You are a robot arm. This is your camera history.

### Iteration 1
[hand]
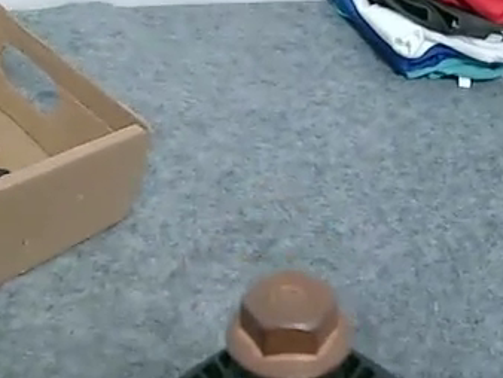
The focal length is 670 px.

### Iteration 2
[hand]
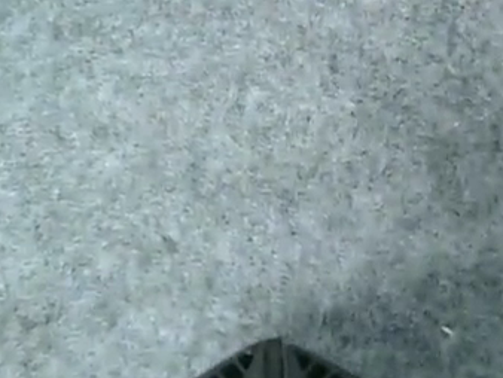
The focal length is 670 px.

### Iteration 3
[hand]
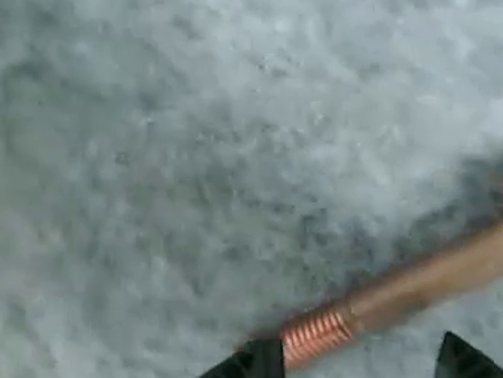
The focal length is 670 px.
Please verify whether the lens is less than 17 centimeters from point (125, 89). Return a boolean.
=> True
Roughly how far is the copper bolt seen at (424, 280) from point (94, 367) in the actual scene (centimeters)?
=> About 7.7 centimeters
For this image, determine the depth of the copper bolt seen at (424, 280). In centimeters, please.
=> About 12.4 centimeters
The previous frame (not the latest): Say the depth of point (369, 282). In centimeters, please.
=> About 15.8 centimeters
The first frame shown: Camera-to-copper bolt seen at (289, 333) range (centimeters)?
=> About 11.3 centimeters
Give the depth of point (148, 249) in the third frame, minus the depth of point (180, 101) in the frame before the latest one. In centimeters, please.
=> -3.7 centimeters
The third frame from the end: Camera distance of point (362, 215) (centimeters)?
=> About 46.3 centimeters
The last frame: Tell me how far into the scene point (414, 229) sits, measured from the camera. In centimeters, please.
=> About 13.1 centimeters
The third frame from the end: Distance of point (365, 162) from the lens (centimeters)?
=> About 51.1 centimeters
